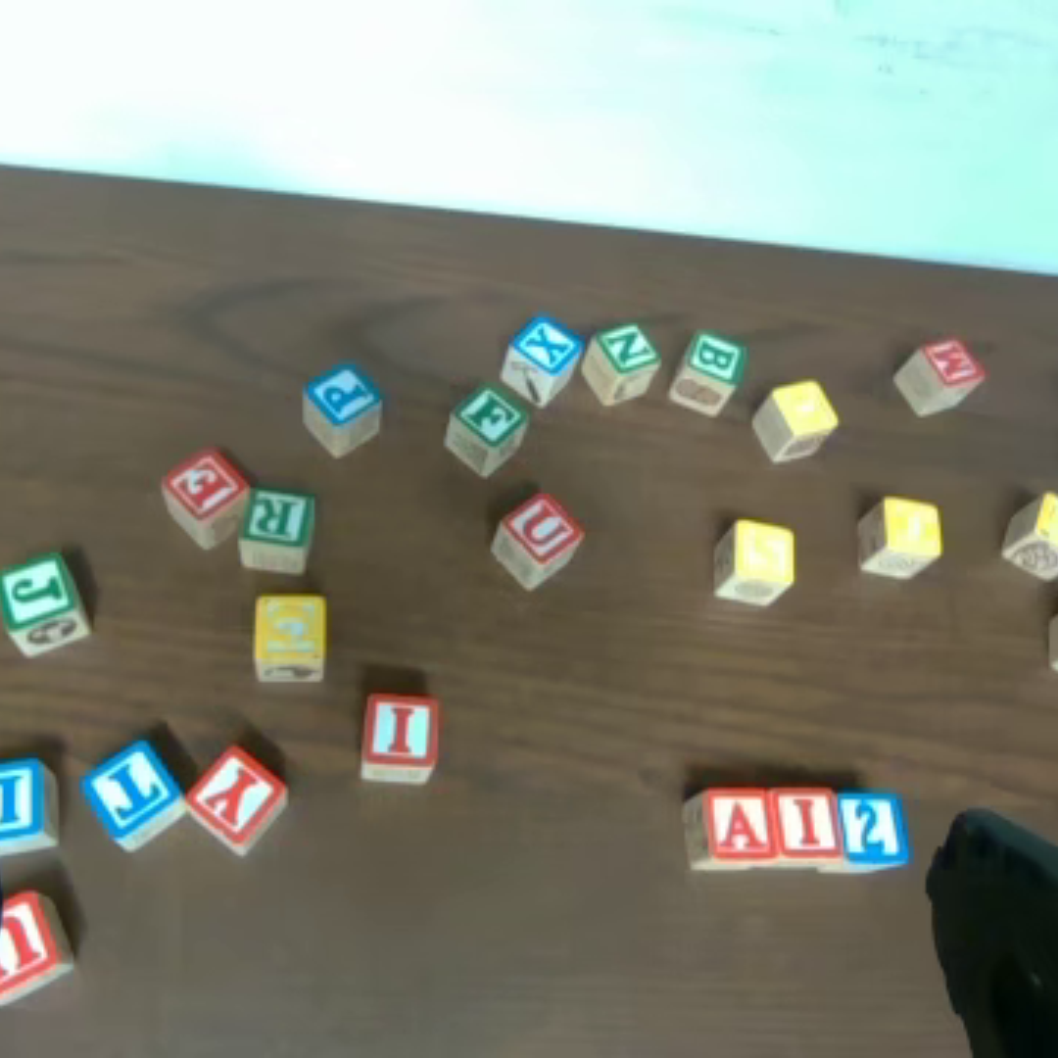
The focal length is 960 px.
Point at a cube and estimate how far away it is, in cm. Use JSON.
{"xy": [33, 589], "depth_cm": 41.2}
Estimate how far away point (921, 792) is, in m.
0.458
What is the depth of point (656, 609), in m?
0.483
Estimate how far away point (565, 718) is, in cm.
45.1
